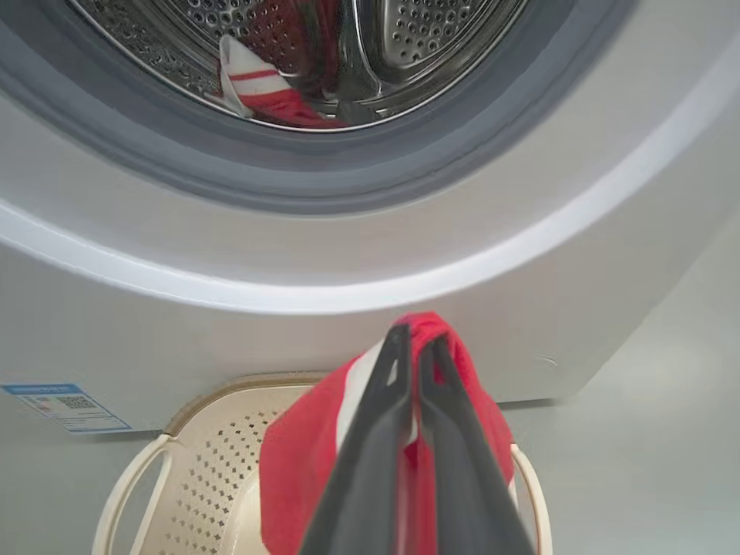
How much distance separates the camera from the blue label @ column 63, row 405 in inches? About 13.3 inches.
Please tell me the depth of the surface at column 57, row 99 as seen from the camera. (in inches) About 6.7 inches.
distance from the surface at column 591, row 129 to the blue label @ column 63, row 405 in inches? About 17.7 inches.
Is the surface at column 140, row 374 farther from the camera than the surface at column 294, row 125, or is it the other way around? The surface at column 140, row 374.
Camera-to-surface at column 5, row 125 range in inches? About 7.0 inches.
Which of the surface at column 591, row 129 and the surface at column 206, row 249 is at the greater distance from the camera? The surface at column 206, row 249.
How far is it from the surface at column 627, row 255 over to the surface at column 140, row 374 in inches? About 14.5 inches.
